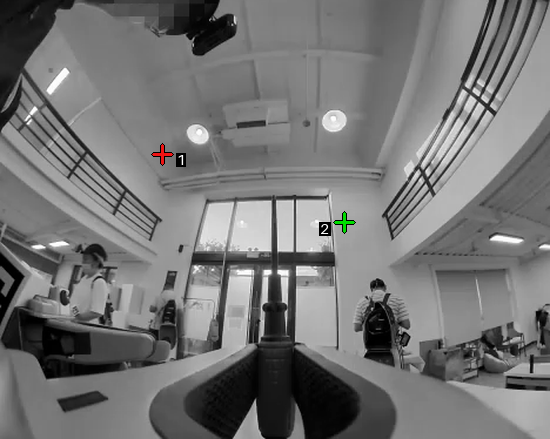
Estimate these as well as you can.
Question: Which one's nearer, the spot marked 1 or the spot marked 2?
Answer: the spot marked 2

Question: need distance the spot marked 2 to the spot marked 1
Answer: 18.1 feet

